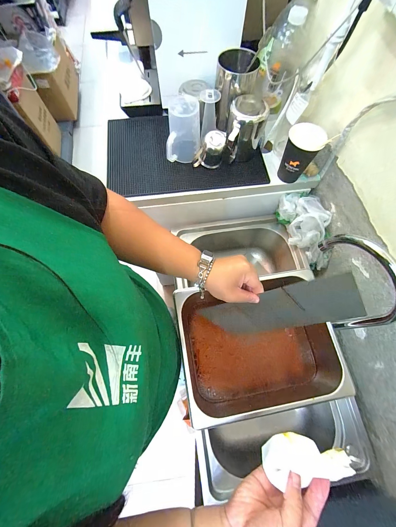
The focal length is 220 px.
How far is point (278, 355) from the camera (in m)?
0.449
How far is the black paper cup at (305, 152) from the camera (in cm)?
57.7
